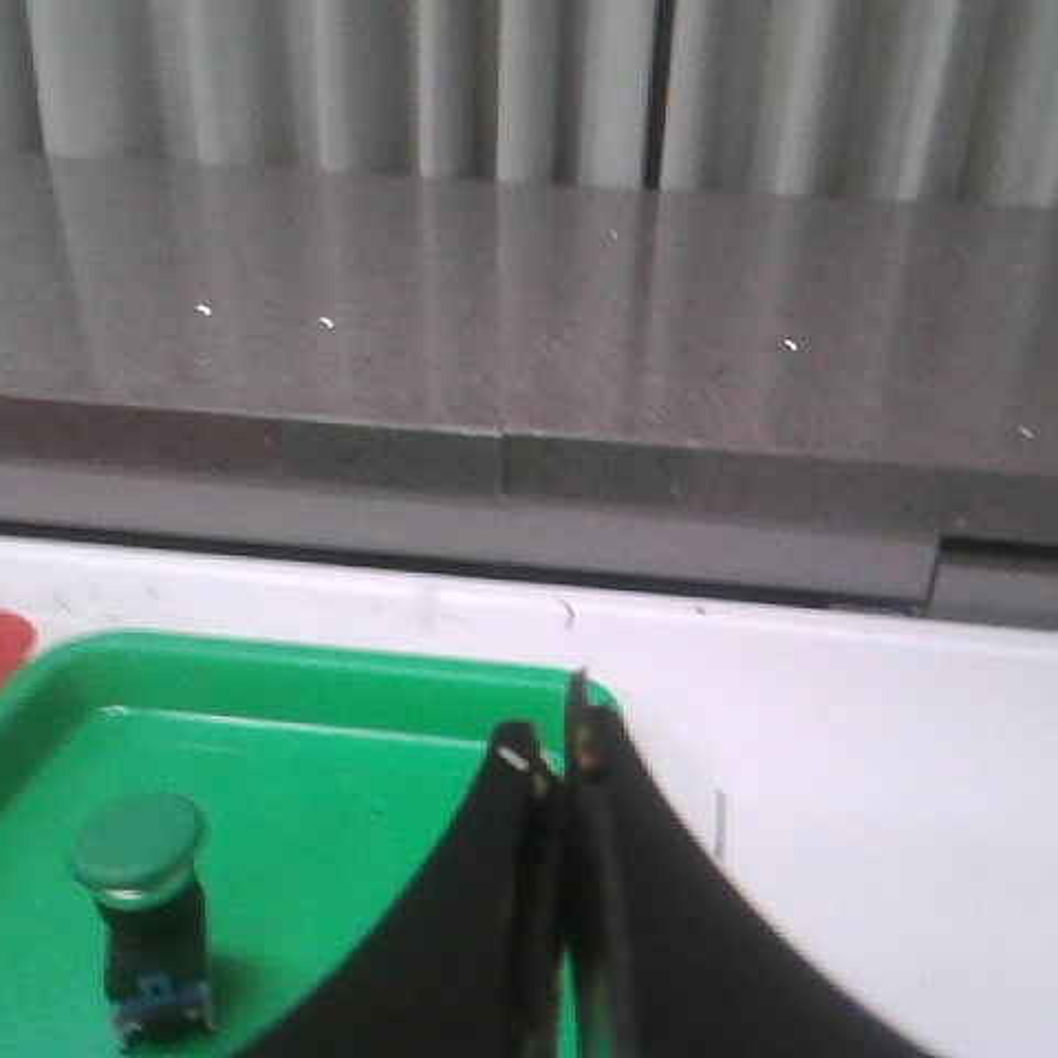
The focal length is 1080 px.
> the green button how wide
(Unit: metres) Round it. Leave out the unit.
0.04
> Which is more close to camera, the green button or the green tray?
green button
